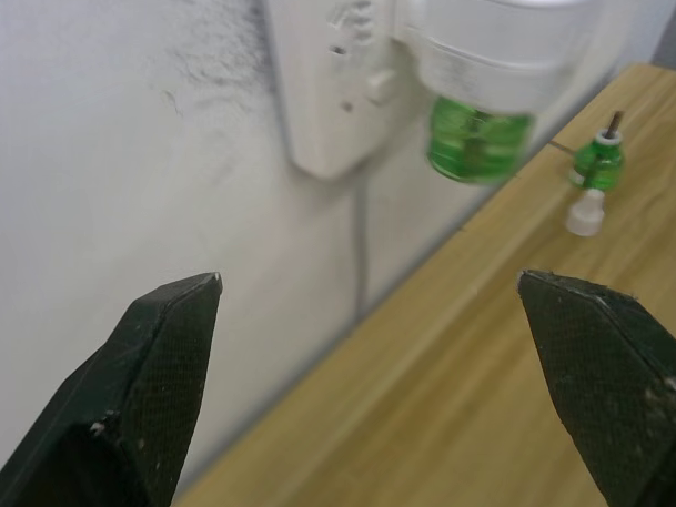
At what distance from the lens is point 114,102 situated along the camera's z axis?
0.145 metres

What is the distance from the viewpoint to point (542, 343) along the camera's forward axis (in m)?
0.094

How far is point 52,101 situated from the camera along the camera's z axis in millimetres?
132

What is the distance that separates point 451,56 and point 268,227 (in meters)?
0.120

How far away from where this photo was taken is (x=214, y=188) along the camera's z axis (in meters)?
0.191

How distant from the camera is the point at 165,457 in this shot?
2.70 inches

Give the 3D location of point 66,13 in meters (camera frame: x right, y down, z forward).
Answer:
(-0.078, -0.069, 0.122)

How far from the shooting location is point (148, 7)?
0.449ft

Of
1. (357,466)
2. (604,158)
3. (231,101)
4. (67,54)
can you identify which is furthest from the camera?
(604,158)

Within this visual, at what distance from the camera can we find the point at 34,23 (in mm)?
118

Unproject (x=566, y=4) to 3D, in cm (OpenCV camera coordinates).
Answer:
(6.9, -7.5, 12.9)

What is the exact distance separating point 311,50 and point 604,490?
0.512 ft

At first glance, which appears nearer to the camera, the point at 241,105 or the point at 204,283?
the point at 204,283

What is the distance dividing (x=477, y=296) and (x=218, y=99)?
28.2 cm

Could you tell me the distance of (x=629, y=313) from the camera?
0.073 metres

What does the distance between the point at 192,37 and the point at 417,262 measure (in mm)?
296

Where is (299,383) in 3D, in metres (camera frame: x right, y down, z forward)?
(-0.030, 0.100, 0.340)

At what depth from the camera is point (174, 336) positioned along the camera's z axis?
0.075 metres

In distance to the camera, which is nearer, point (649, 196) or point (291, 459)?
point (291, 459)

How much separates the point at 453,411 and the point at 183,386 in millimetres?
284

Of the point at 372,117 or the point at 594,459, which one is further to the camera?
the point at 372,117

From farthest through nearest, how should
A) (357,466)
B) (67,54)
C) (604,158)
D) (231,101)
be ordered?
(604,158)
(357,466)
(231,101)
(67,54)

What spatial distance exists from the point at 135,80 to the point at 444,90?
4.44 inches
